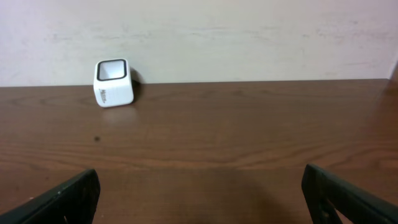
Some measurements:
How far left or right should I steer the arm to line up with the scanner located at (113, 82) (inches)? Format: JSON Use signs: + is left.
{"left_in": 8.0}
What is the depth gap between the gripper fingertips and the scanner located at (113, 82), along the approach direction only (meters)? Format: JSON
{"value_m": 0.391}
